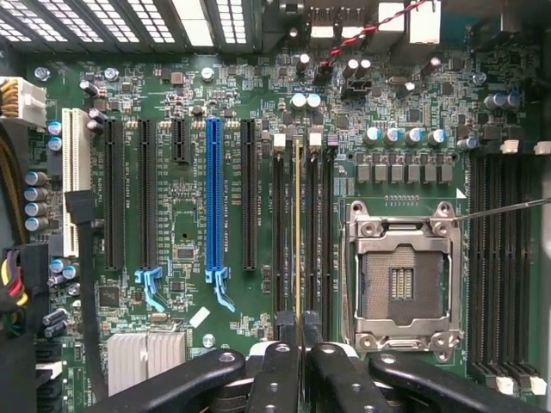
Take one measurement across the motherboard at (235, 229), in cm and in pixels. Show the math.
Actual span ≈ 31.9 cm
Endpoints: (32, 235), (538, 221)
Span in pixels = √((538 − 32)² + (235 − 221)²) = 506 px
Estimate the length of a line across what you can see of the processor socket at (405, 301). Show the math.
Actual span ≈ 8.3 cm
Endpoints: (403, 217), (407, 350)
Span in pixels = √((407 − 403)² + (350 − 217)²) = 133 px
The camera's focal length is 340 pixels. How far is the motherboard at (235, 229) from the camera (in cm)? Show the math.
Distance from the camera = focal length × actual span / span in pixels = 340 × 31.9 / 506 = 21.4 cm
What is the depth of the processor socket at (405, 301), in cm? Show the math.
Distance from the camera = focal length × actual span / span in pixels = 340 × 8.3 / 133 = 21.2 cm
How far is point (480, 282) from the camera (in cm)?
21.0
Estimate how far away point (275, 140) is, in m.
0.190
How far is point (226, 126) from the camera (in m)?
0.209
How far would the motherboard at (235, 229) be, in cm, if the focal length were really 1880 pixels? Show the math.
Distance from the camera = focal length × actual span / span in pixels = 1880 × 31.9 / 506 = 118.5 cm
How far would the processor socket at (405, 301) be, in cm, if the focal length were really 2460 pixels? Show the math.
Distance from the camera = focal length × actual span / span in pixels = 2460 × 8.3 / 133 = 153.5 cm
